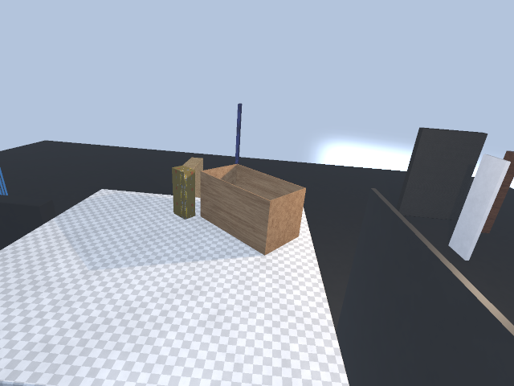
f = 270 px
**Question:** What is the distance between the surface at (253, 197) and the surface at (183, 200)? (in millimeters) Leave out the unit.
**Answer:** 312

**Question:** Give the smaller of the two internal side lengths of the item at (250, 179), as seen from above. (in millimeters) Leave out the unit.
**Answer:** 175

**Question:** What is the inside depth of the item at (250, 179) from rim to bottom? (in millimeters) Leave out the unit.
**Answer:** 182

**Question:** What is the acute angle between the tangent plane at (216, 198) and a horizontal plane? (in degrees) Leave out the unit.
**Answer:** 90

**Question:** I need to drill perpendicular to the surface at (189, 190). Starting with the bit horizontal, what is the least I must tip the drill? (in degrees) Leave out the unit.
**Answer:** 0

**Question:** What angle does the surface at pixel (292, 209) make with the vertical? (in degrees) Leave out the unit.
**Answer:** 0

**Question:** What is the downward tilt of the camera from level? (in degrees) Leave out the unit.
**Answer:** 21

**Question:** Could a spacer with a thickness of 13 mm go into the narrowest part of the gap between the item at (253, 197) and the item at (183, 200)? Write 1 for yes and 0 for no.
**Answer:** 1

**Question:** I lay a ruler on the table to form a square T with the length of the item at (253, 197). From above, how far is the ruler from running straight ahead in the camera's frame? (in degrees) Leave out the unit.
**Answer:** 44

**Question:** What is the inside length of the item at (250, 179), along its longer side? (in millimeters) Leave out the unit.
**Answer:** 334

